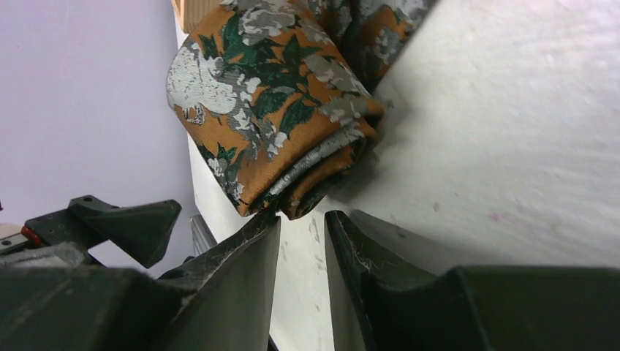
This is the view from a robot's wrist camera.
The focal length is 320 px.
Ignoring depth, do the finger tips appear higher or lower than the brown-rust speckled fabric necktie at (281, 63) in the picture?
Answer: Lower.
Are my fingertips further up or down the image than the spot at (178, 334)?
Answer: Up.
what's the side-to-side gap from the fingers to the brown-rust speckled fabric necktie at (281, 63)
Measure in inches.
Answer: 0.2 inches to the left.
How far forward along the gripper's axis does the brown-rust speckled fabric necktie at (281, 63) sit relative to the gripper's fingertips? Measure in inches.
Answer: 0.6 inches.
